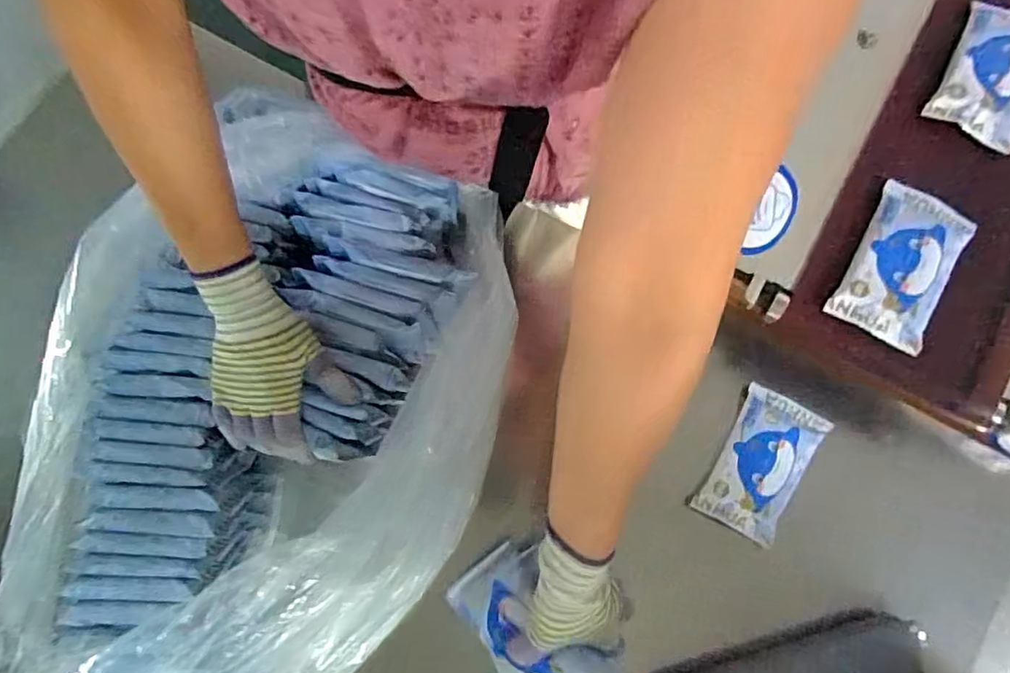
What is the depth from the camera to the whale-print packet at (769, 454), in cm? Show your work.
Edges: (794, 400), (727, 527)
Real size across the line of sight ≈ 14.2 cm
Size in pixels = √((794 − 727)² + (527 − 400)²) = 144 px
Focal length ≈ 570 px
Depth = focal length × real size / size in pixels = 570 × 14.2 / 144 = 56.2 cm
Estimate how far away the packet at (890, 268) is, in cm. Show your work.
Edges: (937, 198), (869, 335)
Real size across the line of sight ≈ 13.8 cm
Size in pixels = √((937 − 869)² + (335 − 198)²) = 153 px
Depth = focal length × real size / size in pixels = 570 × 13.8 / 153 = 51.4 cm
